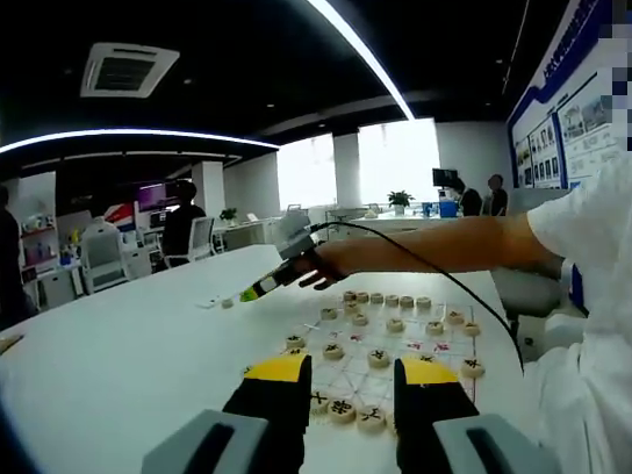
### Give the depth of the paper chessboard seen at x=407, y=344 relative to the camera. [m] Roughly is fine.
0.30

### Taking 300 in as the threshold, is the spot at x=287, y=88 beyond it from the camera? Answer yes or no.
No

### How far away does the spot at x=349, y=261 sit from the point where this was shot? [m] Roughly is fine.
0.42

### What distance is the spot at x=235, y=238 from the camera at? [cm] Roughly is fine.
444

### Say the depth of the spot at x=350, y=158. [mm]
5044

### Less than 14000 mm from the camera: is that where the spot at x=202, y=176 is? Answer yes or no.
Yes

